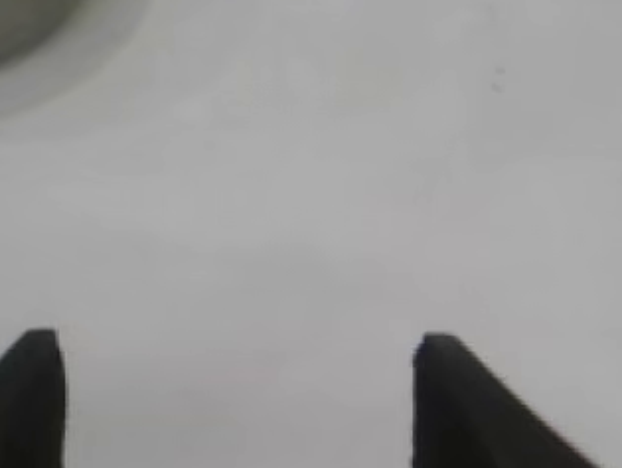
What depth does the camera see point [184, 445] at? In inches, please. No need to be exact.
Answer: 14 inches.
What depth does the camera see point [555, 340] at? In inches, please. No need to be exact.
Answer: 15 inches.
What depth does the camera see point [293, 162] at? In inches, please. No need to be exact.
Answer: 17 inches.
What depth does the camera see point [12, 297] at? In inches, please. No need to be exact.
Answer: 15 inches.
